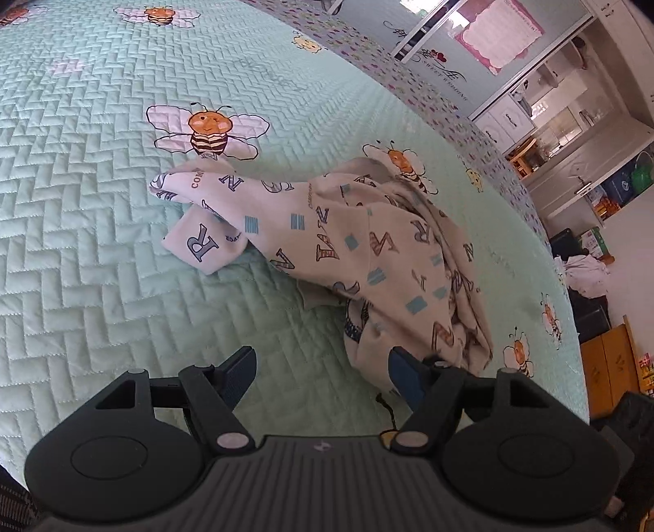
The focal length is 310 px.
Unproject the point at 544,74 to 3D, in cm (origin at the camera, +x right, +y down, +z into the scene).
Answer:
(188.3, -172.2, 159.9)

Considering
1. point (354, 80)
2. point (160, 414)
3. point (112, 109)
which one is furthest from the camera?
point (354, 80)

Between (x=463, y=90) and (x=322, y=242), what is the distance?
7.704 ft

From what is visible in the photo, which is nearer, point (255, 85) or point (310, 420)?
point (310, 420)

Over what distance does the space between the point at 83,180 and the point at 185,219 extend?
10.4cm

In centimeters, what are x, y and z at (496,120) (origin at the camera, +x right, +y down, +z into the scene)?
(136.0, -122.5, 184.9)

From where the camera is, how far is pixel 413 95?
883mm

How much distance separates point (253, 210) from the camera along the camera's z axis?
20.0cm

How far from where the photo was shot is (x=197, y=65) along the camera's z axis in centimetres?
33.4

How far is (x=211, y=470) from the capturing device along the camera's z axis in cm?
4.9

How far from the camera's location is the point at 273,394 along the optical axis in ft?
0.659

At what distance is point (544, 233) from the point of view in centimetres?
106.3

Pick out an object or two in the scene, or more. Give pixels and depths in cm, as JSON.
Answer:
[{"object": "quilt", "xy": [101, 244], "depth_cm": 17.8}]

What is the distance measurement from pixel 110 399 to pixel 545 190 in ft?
10.821

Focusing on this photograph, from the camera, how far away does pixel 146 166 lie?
225 millimetres

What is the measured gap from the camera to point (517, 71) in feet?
4.903

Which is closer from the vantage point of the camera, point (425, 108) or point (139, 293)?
point (139, 293)

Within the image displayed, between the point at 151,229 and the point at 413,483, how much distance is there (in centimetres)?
23.1
